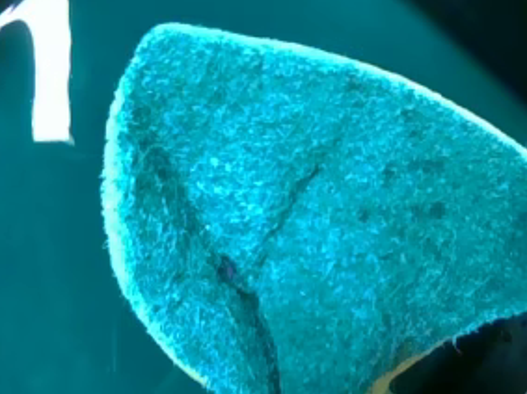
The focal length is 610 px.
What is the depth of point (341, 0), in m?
0.191
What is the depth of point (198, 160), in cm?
7.8
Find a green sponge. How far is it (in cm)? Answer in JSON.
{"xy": [337, 225], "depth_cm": 8.1}
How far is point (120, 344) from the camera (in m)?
0.181
